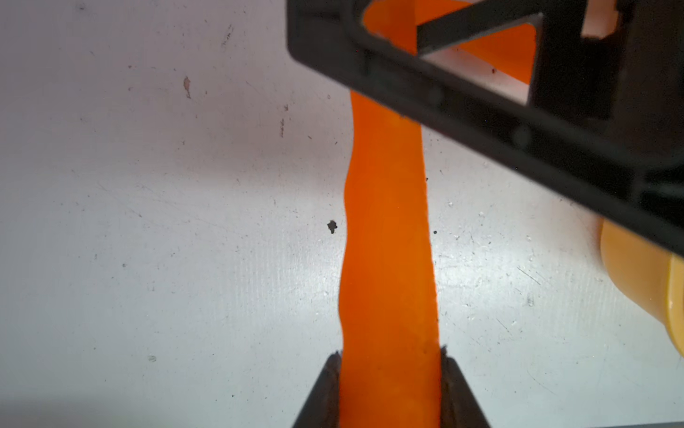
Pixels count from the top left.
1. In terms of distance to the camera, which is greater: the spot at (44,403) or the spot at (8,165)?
The spot at (44,403)
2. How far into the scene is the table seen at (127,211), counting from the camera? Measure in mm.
210 millimetres
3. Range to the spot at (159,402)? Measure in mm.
240 millimetres
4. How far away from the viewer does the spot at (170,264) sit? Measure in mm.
217 millimetres
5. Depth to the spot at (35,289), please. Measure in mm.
225 millimetres
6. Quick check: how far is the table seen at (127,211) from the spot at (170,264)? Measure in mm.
38 millimetres
